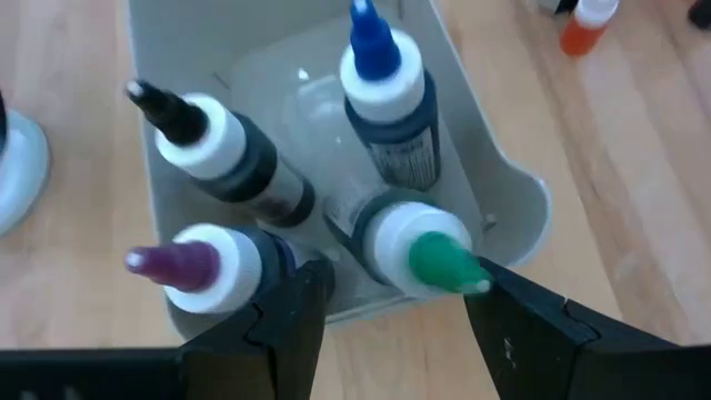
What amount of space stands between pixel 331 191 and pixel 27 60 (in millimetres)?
293

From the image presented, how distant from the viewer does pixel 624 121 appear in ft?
0.62

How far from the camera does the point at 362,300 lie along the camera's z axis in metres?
0.19

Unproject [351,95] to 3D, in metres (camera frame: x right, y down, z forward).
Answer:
(-0.002, -0.035, 0.116)

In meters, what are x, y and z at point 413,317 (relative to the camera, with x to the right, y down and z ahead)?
(0.029, 0.059, 0.187)

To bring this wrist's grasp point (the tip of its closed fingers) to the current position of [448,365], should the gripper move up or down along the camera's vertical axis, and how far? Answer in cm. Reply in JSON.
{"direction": "down", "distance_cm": 6.1}

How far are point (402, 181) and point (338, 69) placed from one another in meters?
0.10

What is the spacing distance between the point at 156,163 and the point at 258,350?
12.6 centimetres

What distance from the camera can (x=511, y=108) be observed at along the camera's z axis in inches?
8.07

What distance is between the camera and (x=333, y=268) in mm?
196

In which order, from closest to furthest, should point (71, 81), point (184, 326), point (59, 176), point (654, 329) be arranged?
1. point (184, 326)
2. point (654, 329)
3. point (59, 176)
4. point (71, 81)

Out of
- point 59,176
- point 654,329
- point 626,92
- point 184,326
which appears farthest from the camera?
point 59,176

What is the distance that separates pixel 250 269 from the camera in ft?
0.38

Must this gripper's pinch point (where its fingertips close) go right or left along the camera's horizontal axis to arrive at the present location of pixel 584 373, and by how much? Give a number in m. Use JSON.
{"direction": "right", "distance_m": 0.026}

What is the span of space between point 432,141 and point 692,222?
5.40 inches

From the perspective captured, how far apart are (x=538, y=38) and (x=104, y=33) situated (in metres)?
0.32

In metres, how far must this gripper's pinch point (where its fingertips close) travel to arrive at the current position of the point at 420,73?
0.06

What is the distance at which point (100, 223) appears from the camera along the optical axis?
0.790 feet

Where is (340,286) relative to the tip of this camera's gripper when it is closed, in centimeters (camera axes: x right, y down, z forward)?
(-2.0, 2.6, 8.6)

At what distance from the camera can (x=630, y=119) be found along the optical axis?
190mm

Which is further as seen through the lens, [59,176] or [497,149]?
[59,176]

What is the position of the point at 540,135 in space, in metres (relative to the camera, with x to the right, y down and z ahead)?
(0.100, -0.038, 0.198)

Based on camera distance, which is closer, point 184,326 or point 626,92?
point 184,326

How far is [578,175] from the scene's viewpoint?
18.9cm

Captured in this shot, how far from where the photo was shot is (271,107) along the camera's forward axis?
235 millimetres

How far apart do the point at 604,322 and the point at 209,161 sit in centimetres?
11.7

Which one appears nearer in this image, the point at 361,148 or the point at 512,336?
the point at 512,336
